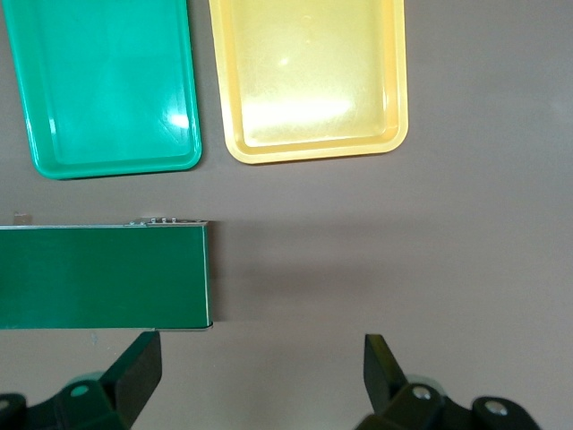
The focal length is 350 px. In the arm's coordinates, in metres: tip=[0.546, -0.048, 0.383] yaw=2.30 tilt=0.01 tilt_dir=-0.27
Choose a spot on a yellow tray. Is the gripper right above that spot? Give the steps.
Yellow tray: at (311, 71)
Going straight down, the gripper lands at: (281, 224)
Offset right in the picture ≈ 0.046 m
Offset up in the picture ≈ 0.230 m
Picture right, in the arm's axes = (cos(yaw), sin(yaw)) = (cos(2.30), sin(2.30)) = (-0.666, 0.746)
Picture up, in the arm's axes = (-sin(yaw), cos(yaw)) = (-0.746, -0.666)
Move = offset right × picture right + offset up × picture up = 0.046 × (-0.666, 0.746) + 0.230 × (-0.746, -0.666) = (-0.202, -0.119) m
Goal = tip + move = (0.546, -0.048) + (-0.202, -0.119) = (0.344, -0.167) m
Distance to move = √((-0.202)² + (-0.119)²) = 0.234 m
Lined up (within 0.02 m)? 0.234 ≥ 0.02, so no
